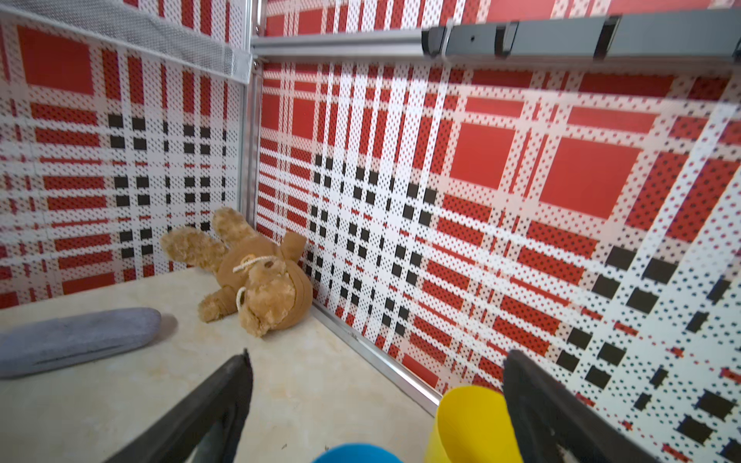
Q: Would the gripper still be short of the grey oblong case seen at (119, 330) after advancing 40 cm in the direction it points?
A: no
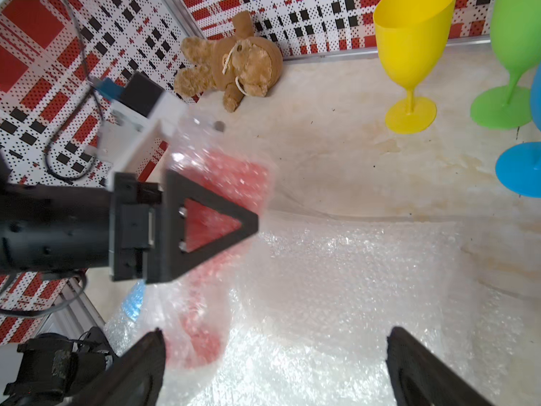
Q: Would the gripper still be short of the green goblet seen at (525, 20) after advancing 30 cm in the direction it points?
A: no
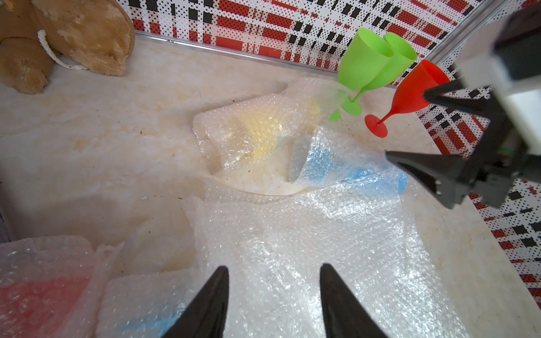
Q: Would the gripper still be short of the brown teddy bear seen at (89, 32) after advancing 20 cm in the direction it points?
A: yes
